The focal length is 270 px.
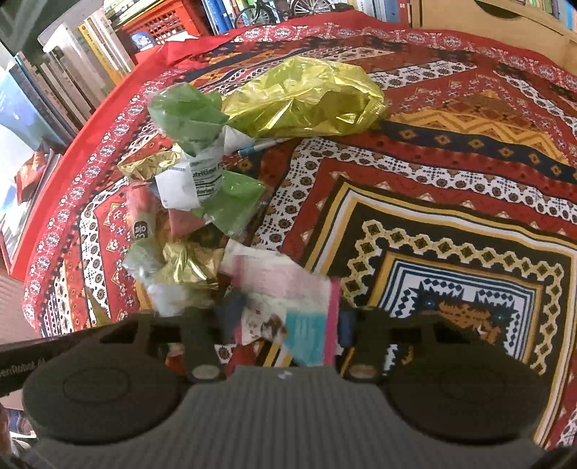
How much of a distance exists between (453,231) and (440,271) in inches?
1.23

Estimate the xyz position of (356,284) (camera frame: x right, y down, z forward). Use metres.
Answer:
(0.046, 0.035, 0.169)

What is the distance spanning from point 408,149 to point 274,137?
0.113 m

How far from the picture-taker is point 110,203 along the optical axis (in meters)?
0.279

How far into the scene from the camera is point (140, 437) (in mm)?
33

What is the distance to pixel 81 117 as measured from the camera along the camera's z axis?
38.6cm

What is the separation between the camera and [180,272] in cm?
17.0

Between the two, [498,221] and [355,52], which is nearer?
[498,221]

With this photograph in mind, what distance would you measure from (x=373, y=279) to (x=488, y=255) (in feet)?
0.286

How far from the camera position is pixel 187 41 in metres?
0.377

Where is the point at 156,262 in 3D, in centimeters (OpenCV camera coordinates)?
(-9.9, 2.4, 18.8)

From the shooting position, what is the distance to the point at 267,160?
0.228 m

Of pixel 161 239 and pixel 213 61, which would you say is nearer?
pixel 161 239

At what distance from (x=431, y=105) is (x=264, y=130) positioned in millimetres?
166

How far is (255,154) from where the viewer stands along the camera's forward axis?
0.234 meters

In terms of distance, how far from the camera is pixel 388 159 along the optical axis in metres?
0.201

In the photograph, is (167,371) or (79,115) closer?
(167,371)

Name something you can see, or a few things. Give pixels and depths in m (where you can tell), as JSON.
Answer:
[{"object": "patterned cloth", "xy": [451, 202], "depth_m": 0.170}, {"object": "pink packet", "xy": [289, 289]}]
